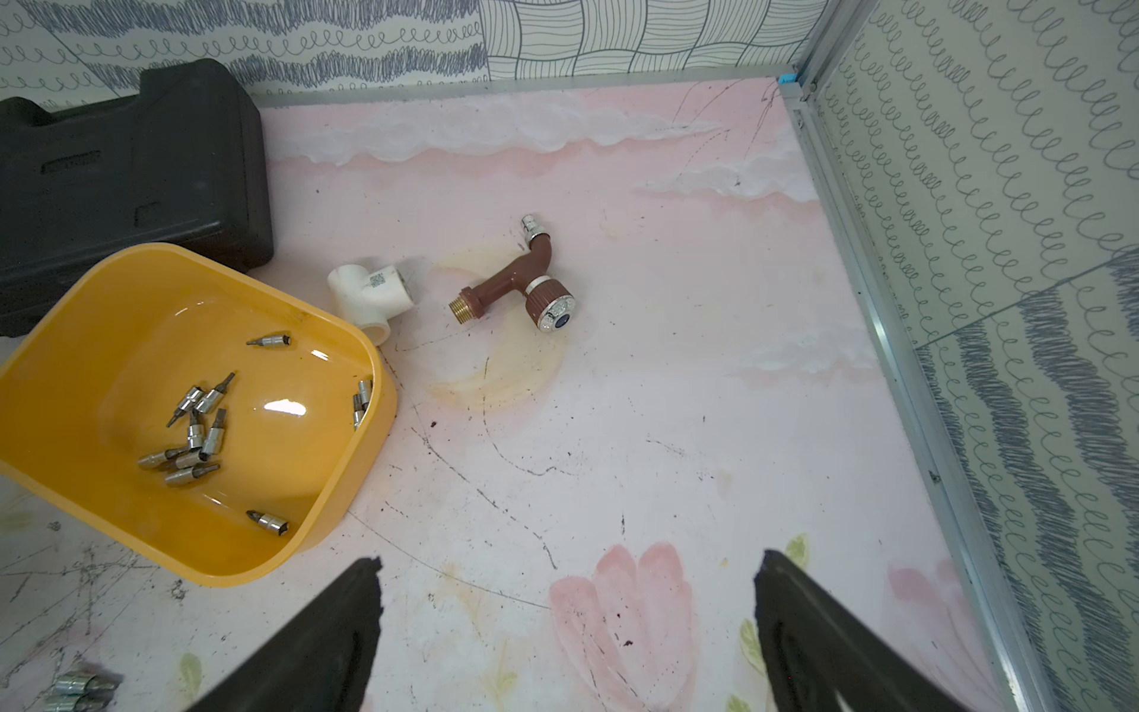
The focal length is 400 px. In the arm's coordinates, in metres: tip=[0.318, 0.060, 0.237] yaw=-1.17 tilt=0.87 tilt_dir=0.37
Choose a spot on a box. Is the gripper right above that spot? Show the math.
Box: pixel (273, 457)
Going straight down, the gripper lands at: (557, 545)
Gap right in the picture ≈ -0.223 m
Gap up in the picture ≈ 0.056 m
Picture right, in the arm's axes = (cos(yaw), sin(yaw)) = (cos(-1.17), sin(-1.17)) = (0.390, -0.921)
Picture up, in the arm's axes = (-sin(yaw), cos(yaw)) = (0.921, 0.390)
Move = gap right × picture right + gap up × picture up = -0.223 × (0.390, -0.921) + 0.056 × (0.921, 0.390) = (-0.035, 0.227) m
New position = tip + move = (0.318, 0.060) + (-0.035, 0.227) = (0.283, 0.287) m
Length of the move = √((-0.035)² + 0.227²) = 0.230 m
Lined up (within 0.02 m)? 0.230 ≥ 0.02, so no
